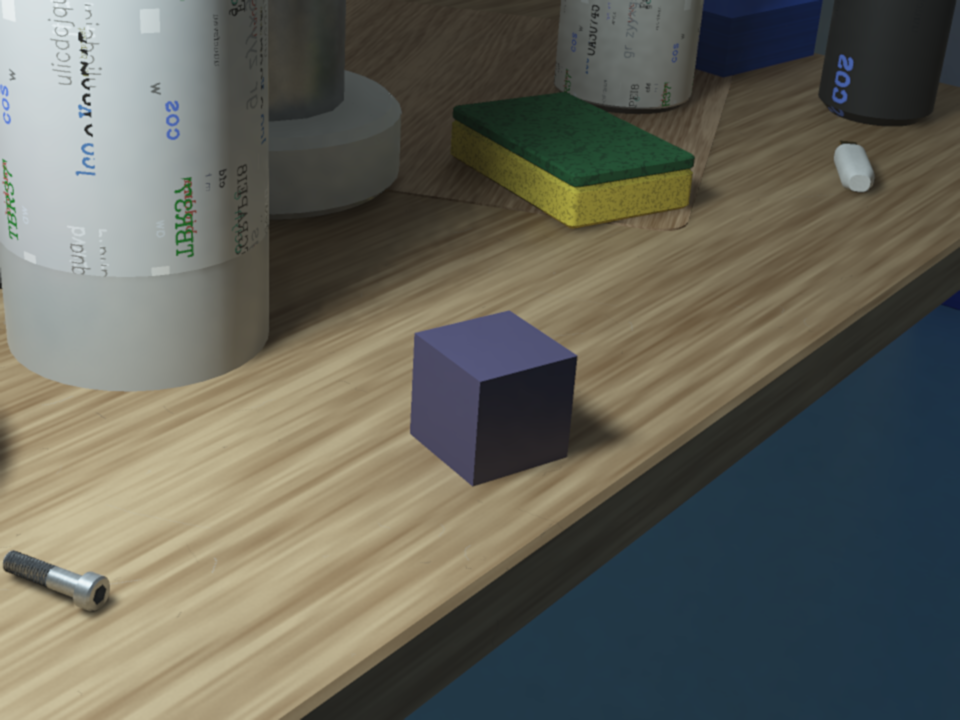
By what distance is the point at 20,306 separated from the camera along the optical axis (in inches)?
18.22

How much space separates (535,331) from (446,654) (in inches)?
4.24

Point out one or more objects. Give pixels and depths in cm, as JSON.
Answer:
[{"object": "block", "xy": [755, 34], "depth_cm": 83.4}, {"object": "plug", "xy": [853, 167], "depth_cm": 66.8}]

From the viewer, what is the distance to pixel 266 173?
473mm

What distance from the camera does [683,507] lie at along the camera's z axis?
216.9 cm

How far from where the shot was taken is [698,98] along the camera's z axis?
31.04 inches

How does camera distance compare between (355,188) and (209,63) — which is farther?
(355,188)

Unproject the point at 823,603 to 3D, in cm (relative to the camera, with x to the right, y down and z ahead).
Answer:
(46.8, 33.2, 197.5)

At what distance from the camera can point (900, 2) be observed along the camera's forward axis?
2.402ft

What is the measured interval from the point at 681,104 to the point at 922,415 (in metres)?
1.841

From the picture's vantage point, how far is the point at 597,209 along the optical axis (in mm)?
608

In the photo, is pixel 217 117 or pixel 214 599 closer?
pixel 214 599

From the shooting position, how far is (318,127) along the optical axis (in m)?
0.596

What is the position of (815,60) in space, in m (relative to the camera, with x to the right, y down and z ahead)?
(0.203, -0.181, 0.879)

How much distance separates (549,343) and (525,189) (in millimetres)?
206

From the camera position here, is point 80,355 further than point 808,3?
No

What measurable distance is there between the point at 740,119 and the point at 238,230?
1.247 feet

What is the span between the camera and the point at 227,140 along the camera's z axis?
0.443 metres
